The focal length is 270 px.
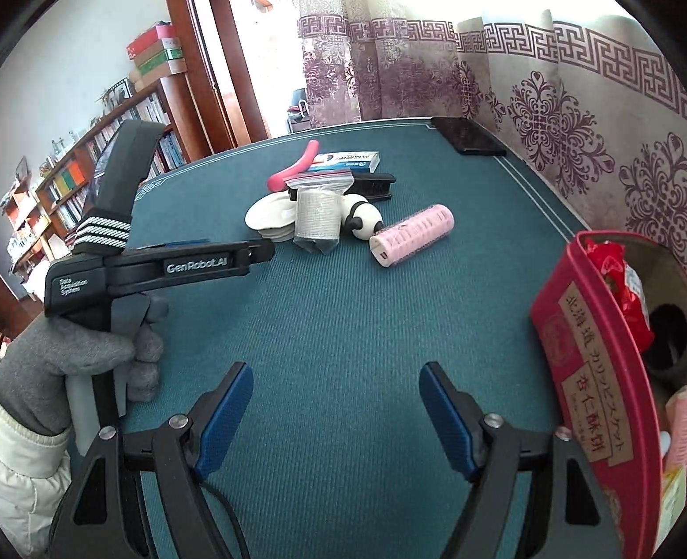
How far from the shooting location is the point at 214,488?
0.353ft

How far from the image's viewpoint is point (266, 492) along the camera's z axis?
0.350ft

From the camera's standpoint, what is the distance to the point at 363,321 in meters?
0.175

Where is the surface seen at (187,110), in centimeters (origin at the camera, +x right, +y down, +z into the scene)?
(-79.6, -89.1, 102.8)

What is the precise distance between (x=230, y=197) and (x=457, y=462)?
37.4cm

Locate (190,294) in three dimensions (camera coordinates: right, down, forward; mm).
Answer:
(-142, 12, 223)

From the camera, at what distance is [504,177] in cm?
27.4

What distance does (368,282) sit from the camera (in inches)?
7.75

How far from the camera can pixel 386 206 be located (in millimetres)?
259

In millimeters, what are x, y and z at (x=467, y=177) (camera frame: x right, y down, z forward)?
(146, -121, 280)

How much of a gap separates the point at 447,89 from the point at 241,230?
0.496 m

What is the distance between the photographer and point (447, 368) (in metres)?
0.142

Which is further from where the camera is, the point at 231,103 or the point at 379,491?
the point at 231,103

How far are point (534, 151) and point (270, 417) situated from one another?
436 millimetres

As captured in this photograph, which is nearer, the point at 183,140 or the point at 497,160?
the point at 497,160

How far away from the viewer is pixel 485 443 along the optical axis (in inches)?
2.45

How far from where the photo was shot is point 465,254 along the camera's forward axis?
7.85 inches

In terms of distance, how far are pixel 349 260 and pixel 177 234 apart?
246 mm

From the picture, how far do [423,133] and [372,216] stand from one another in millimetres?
285

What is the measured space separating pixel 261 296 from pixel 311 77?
0.466 meters

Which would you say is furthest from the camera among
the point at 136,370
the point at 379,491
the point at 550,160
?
the point at 550,160

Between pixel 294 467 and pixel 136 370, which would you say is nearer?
pixel 294 467

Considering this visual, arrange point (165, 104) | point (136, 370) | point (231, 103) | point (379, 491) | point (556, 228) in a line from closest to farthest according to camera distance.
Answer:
point (379, 491)
point (136, 370)
point (556, 228)
point (165, 104)
point (231, 103)
